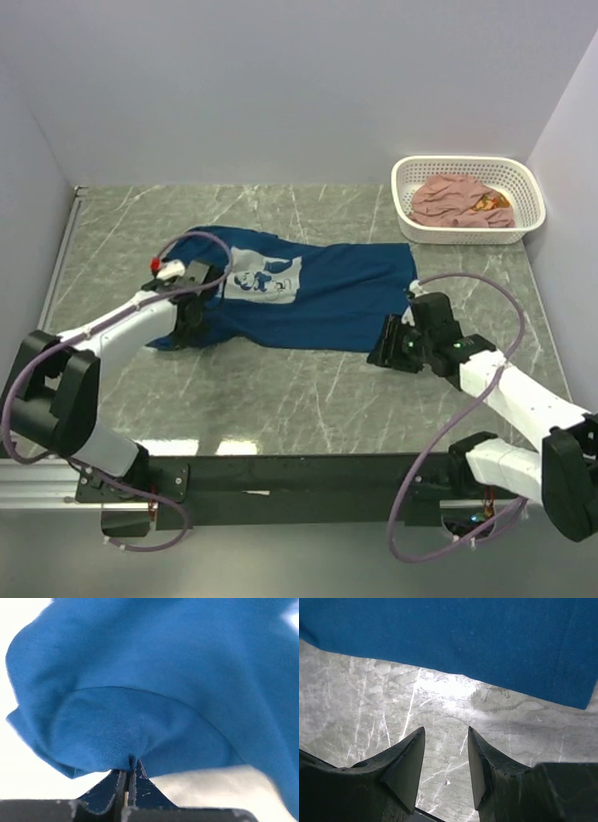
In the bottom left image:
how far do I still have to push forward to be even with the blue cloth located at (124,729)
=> 1.7 cm
